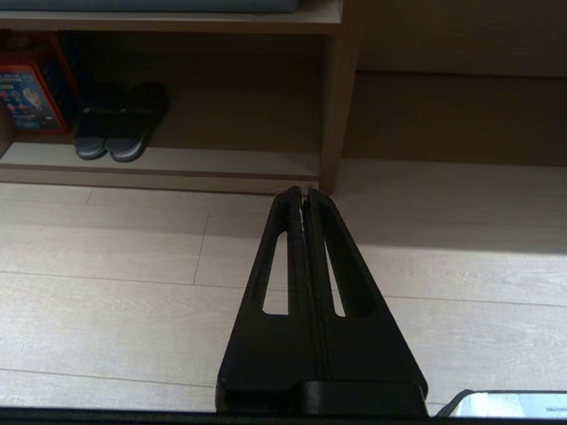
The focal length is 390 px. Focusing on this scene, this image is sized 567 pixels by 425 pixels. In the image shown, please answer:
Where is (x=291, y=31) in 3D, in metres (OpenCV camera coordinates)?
(0.012, -0.294, 0.627)

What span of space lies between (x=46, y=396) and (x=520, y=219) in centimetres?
104.9

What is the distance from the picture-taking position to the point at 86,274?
0.81 metres

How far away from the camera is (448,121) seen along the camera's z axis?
1098 mm

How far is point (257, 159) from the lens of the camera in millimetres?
915

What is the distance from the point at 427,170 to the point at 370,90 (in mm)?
339

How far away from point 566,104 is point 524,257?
1.917 ft

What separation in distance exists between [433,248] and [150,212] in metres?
0.66

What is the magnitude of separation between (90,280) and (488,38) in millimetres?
1244

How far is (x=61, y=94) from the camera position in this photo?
36.58 inches

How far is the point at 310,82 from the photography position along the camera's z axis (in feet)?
3.57

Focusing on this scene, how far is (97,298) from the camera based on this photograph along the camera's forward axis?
778 mm

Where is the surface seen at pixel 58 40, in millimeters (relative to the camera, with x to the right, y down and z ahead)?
(-548, -419, 909)

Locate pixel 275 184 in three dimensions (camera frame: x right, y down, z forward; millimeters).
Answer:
(-20, -66, 905)

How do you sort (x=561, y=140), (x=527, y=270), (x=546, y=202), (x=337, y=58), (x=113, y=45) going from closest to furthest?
(x=337, y=58)
(x=527, y=270)
(x=546, y=202)
(x=561, y=140)
(x=113, y=45)

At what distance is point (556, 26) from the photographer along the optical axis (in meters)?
1.10

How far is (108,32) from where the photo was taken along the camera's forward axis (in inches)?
45.30

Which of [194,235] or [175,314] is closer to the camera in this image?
[175,314]

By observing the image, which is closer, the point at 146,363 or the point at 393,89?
the point at 146,363

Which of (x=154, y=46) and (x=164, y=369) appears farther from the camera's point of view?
(x=154, y=46)

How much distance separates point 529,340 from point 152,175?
2.838 feet

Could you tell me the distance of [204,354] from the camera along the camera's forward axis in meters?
0.71

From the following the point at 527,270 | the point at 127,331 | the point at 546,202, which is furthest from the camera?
the point at 546,202
